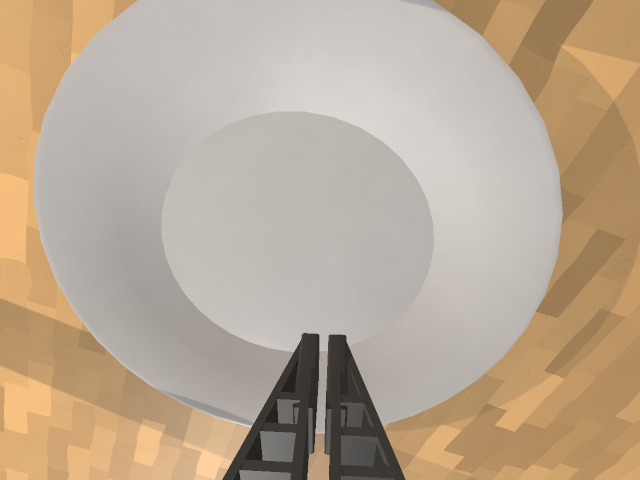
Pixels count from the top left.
Which is farther away in this picture, the spot at pixel (486, 318) or the spot at pixel (470, 178)?

the spot at pixel (486, 318)

Looking at this photo, what's the depth of the plate at (297, 198) (metres)?

roughly 0.192 meters

Of the spot at pixel (462, 47) and the spot at pixel (587, 437), which one is farther from the camera?

the spot at pixel (587, 437)

Straight-line distance, the plate at (297, 198) to the spot at pixel (439, 248) (metres)?

roughly 0.076 meters

In this picture, how far from the camera is the spot at pixel (248, 285) (metres)?

roughly 0.218 meters

Any idea how far the spot at pixel (462, 443) is from the spot at pixel (486, 318) (metres)?

roughly 0.126 meters

Given the spot at pixel (439, 248) and the spot at pixel (462, 443), return the one farther from the camera.

the spot at pixel (462, 443)

